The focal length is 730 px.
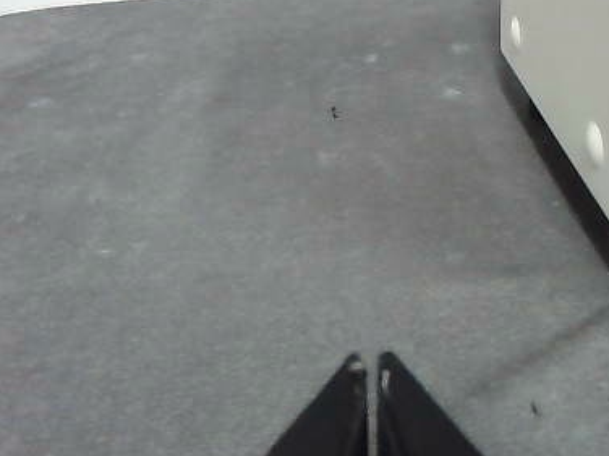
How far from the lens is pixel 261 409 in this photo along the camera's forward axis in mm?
272

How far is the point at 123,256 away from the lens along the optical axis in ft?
1.190

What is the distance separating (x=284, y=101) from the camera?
48.1 cm

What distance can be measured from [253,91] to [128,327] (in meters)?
0.227

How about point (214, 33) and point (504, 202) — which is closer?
point (504, 202)

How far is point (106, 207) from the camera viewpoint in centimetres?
40.2

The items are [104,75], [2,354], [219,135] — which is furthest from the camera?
[104,75]

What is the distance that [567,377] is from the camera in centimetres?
26.0

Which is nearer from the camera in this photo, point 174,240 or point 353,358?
point 353,358

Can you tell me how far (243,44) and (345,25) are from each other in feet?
0.268

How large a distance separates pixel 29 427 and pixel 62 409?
1.2cm

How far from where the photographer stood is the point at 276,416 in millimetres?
268

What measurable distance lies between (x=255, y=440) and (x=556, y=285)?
5.38 inches

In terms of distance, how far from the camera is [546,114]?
348 millimetres

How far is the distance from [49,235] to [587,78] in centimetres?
27.1

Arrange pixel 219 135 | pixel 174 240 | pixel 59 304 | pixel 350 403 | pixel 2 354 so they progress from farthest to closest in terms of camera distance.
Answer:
pixel 219 135
pixel 174 240
pixel 59 304
pixel 2 354
pixel 350 403

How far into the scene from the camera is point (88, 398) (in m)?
0.290

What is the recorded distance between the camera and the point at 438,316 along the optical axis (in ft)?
0.970

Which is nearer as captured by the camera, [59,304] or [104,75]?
[59,304]

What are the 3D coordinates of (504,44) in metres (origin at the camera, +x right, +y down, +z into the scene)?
(0.116, -0.107, 0.414)

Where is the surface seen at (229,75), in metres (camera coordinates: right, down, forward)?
(-0.053, -0.110, 0.528)

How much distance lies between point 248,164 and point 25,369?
164mm

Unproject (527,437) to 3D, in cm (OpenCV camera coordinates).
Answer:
(7.4, 7.0, 24.2)
